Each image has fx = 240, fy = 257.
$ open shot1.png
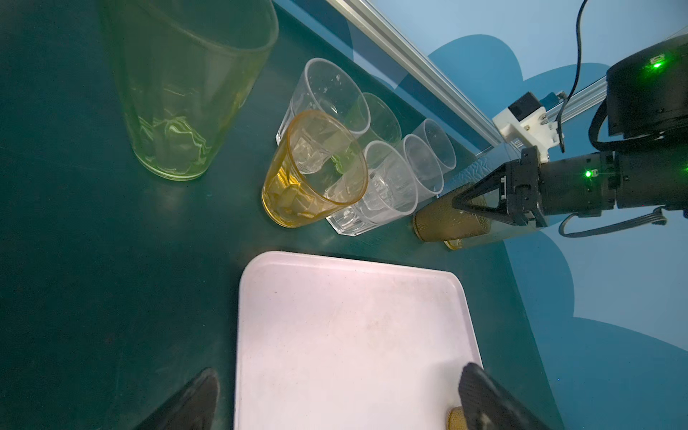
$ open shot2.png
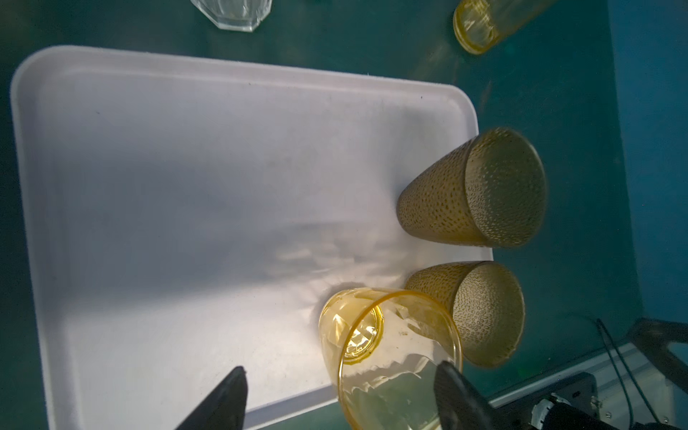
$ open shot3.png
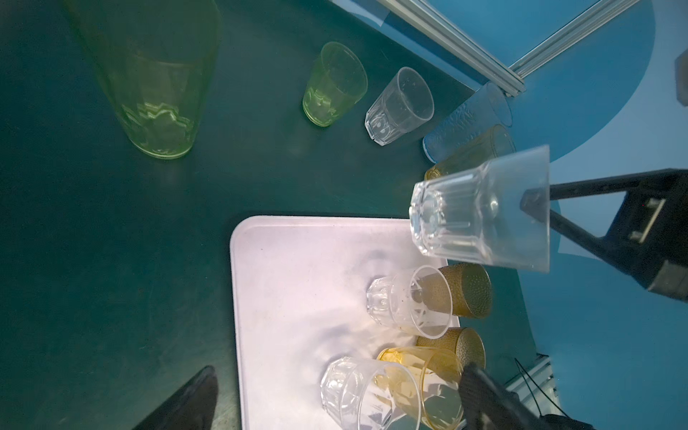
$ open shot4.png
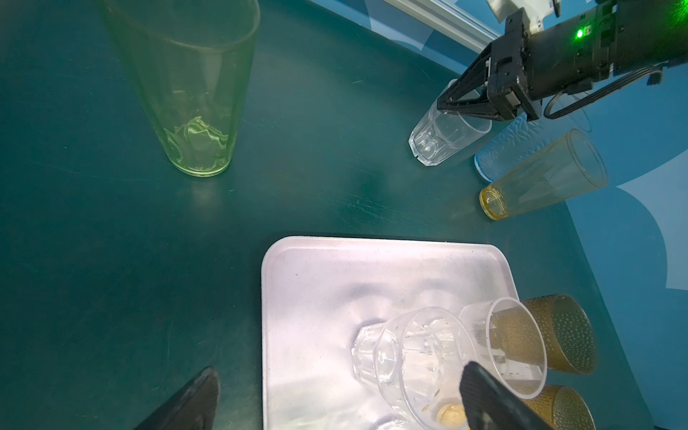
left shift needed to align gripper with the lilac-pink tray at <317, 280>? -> Yes
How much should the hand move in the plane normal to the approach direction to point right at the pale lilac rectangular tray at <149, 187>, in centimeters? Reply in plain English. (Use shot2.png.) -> In its own frame, the gripper should go toward the pale lilac rectangular tray at <149, 187> by 14.1 cm to the left and 3.4 cm up.
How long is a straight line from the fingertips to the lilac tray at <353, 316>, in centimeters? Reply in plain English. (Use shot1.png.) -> The separation between the fingertips and the lilac tray at <353, 316> measures 18.7 cm.
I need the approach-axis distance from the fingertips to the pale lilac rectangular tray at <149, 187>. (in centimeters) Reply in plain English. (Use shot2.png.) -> Along where the gripper points, the separation between its tips and the pale lilac rectangular tray at <149, 187> is 11.0 cm.
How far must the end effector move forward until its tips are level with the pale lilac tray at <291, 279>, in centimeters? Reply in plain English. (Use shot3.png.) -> Counting only the direction the gripper points, the pale lilac tray at <291, 279> is ahead of the jaw tips by 17.8 cm.
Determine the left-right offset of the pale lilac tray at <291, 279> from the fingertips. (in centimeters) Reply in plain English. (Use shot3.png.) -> The left-right offset of the pale lilac tray at <291, 279> with respect to the end effector is 6.0 cm to the left.
